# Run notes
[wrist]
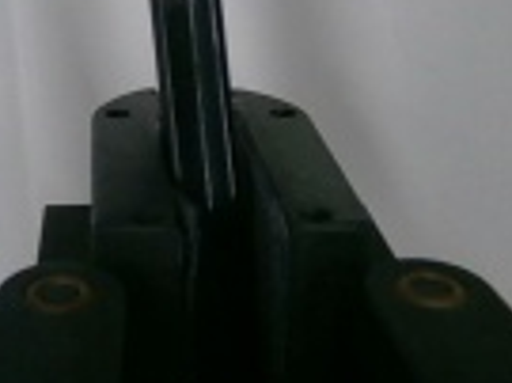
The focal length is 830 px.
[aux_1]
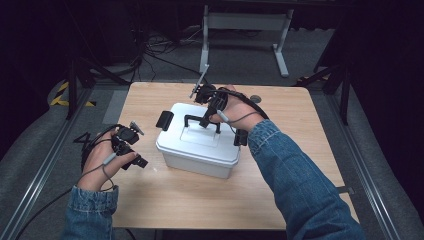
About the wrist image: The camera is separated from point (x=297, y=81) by 157 millimeters.
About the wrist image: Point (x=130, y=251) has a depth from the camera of 77 millimeters.
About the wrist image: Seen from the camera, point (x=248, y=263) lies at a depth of 86 millimeters.
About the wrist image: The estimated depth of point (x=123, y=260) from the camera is 77 millimeters.
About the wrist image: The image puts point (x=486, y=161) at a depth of 158 millimeters.
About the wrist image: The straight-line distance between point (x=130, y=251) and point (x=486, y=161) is 97 millimeters.
